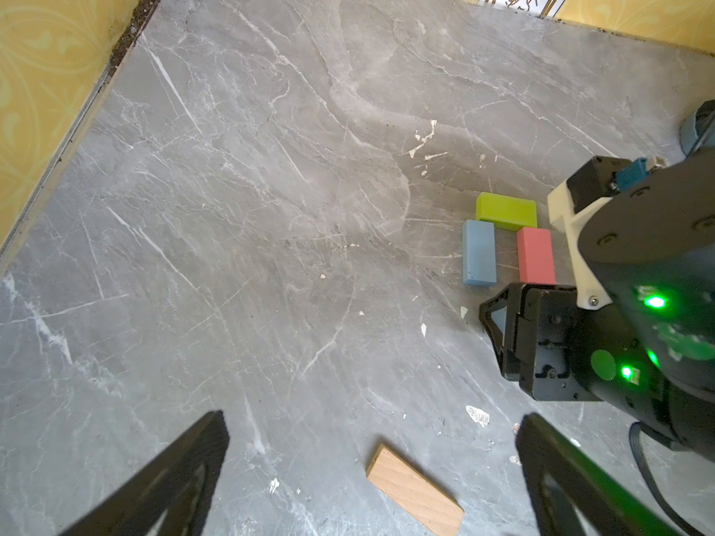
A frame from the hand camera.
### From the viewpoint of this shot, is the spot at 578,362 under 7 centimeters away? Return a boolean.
false

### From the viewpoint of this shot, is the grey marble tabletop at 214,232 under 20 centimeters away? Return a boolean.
false

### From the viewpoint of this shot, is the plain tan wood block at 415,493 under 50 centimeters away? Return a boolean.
true

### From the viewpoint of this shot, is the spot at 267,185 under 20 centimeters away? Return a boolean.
false

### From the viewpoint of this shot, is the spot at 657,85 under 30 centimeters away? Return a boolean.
false

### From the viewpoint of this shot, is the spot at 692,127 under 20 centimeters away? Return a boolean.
false

